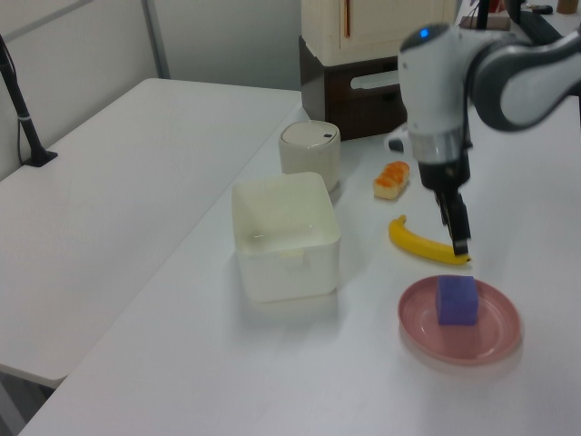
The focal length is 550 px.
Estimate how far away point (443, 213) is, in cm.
87.0
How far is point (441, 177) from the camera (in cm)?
83.3
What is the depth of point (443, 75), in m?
0.74
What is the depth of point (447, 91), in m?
0.76
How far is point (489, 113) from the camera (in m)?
0.70
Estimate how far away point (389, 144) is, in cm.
87.8
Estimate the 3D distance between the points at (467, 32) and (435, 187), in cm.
22.8
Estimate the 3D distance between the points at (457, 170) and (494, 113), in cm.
14.9
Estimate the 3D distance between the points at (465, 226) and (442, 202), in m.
0.06
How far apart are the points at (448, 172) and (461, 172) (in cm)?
2.1
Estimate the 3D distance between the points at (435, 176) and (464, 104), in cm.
11.3
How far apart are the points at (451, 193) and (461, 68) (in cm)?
18.9
